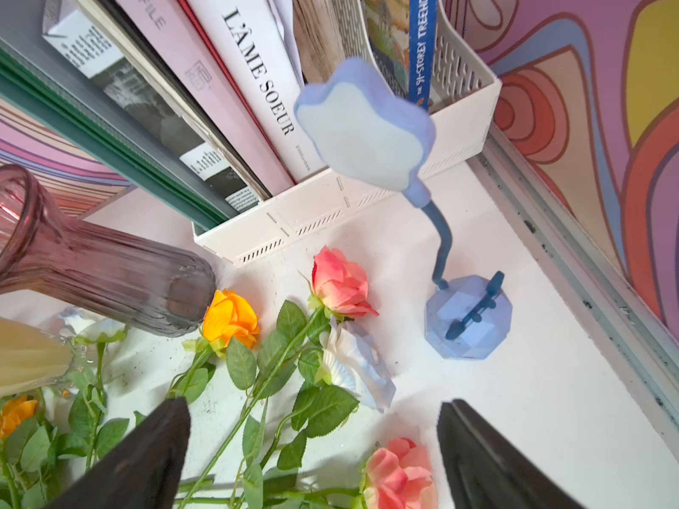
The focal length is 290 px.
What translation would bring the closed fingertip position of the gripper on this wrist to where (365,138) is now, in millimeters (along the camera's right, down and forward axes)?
(15, -86, -1)

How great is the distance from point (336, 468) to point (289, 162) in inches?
11.32

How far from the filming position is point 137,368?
361mm

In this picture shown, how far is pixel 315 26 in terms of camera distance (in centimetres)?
27.5

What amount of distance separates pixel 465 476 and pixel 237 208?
0.31 meters

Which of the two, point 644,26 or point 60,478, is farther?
point 60,478

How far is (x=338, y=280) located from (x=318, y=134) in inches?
7.76

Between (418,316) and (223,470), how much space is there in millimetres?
260

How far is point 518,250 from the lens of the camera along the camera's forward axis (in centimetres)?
30.6

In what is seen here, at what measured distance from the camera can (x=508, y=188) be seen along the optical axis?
0.35 m

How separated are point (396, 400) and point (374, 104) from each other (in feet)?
0.89

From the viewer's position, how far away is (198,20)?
168mm

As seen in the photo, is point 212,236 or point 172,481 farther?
point 212,236

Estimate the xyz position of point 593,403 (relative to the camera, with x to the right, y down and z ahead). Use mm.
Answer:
(211, 116, 255)

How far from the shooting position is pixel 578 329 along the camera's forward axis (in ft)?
0.90

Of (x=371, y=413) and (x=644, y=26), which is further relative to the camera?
(x=371, y=413)

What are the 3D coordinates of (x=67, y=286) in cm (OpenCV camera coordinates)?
(-22.8, 2.5, 22.1)

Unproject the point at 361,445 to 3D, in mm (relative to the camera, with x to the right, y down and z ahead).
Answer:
(20, 174, 281)

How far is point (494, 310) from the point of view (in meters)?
0.20

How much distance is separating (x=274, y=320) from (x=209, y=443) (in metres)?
0.14

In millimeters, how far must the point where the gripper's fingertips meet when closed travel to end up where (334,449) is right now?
230

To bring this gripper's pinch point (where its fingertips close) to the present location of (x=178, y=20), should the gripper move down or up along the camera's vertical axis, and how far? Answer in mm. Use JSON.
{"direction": "up", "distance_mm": 170}

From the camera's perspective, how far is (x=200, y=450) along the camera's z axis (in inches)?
12.27

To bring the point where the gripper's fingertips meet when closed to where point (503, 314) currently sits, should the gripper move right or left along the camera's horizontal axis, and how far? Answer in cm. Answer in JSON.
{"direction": "right", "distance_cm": 11.6}

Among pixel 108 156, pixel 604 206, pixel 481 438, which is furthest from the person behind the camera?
pixel 604 206

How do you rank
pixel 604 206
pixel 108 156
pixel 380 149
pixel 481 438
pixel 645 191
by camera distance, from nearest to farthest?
pixel 481 438 < pixel 380 149 < pixel 108 156 < pixel 645 191 < pixel 604 206

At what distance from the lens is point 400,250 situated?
33.4 cm
